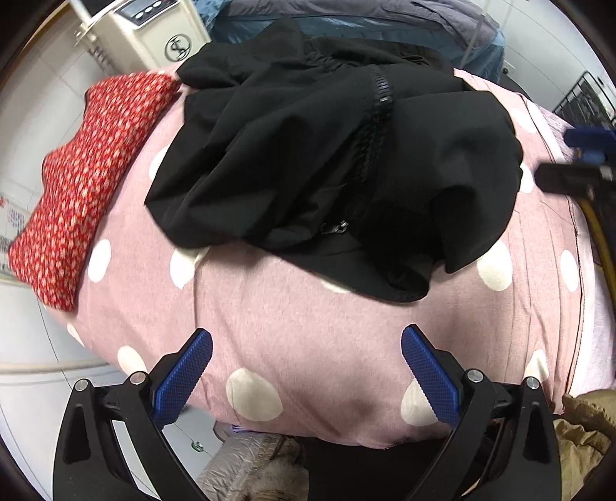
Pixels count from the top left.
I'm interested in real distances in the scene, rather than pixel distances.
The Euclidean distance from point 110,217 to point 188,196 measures 23.4 centimetres.
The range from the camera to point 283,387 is 21.3 centimetres.
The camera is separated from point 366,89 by 13.7 centimetres.
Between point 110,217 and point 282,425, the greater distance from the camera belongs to point 110,217.
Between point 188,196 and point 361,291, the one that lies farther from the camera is point 361,291.
